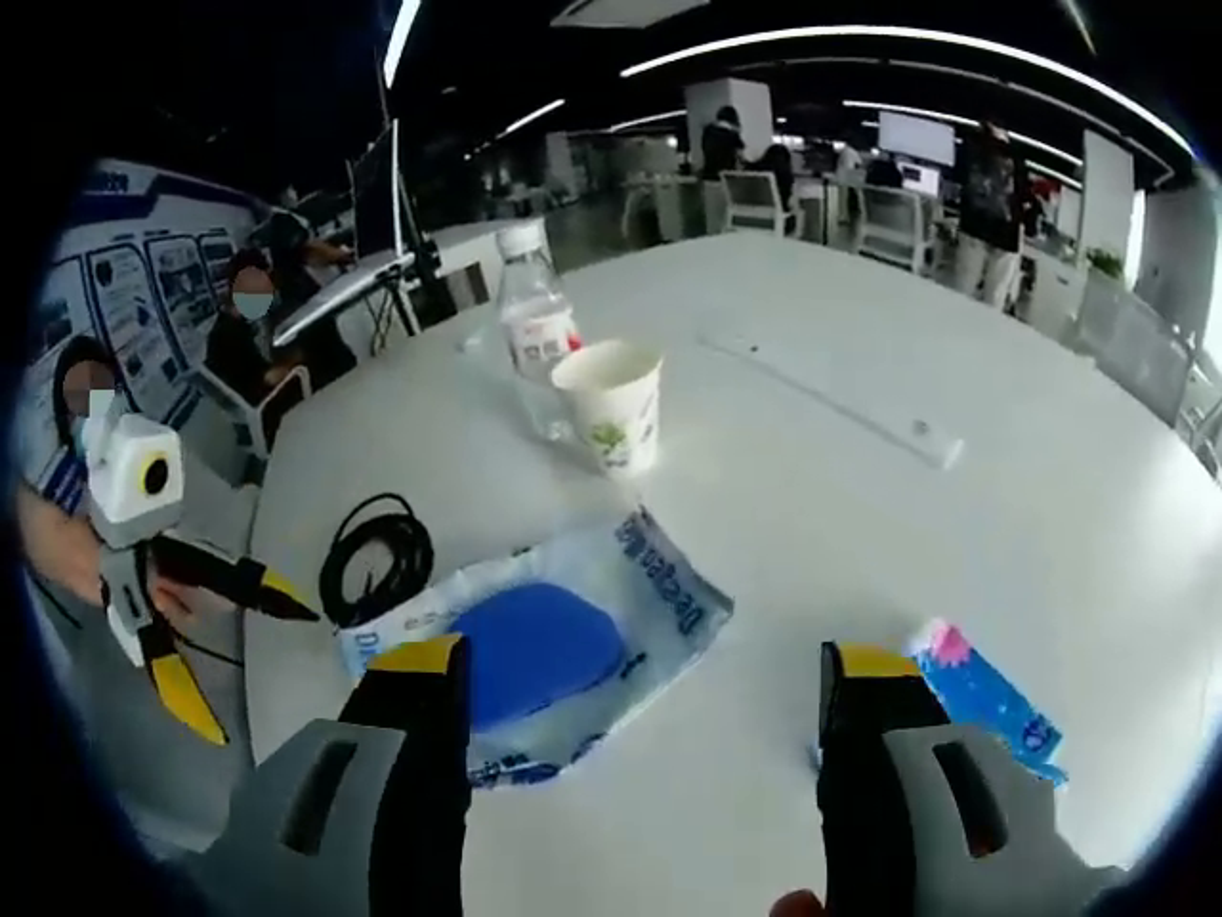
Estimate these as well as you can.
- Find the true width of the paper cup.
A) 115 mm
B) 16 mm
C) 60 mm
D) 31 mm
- C
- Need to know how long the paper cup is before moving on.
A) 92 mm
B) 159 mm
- A
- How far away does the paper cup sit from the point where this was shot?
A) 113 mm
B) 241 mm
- B
